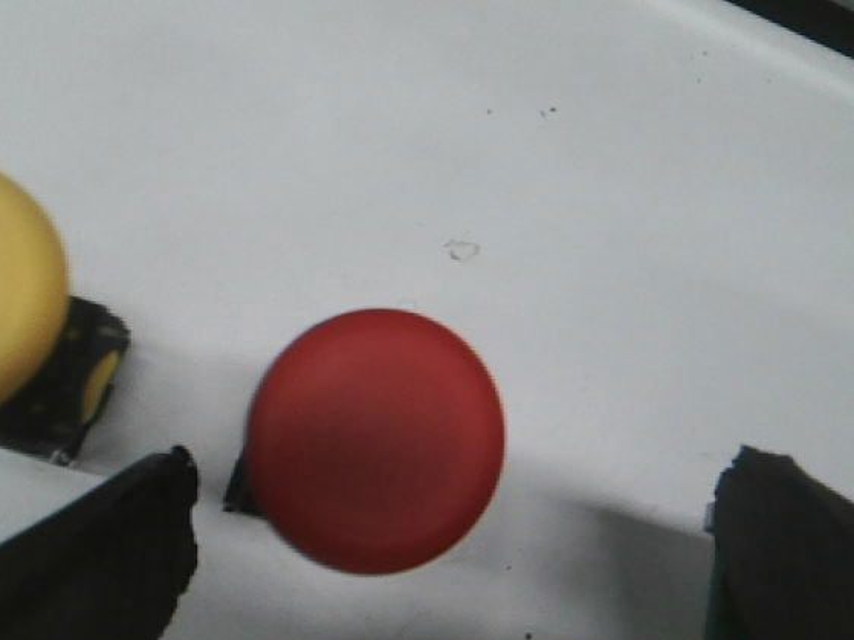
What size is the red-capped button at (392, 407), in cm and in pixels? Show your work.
Real span: about 3.9 cm
Edge pixels: (317, 559), (435, 323)
Span in the image = sqrt((435 - 317)^2 + (559 - 323)^2) = 264 px
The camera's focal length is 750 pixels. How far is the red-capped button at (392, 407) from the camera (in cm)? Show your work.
Distance from the camera = focal length * real span / span in the image = 750 * 3.9 / 264 = 11.1 cm
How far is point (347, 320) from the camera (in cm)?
11.3
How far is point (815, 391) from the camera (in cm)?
22.4
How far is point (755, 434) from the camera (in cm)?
21.5
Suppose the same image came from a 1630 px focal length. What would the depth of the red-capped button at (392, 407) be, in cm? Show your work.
Distance from the camera = focal length * real span / span in the image = 1630 * 3.9 / 264 = 24.1 cm
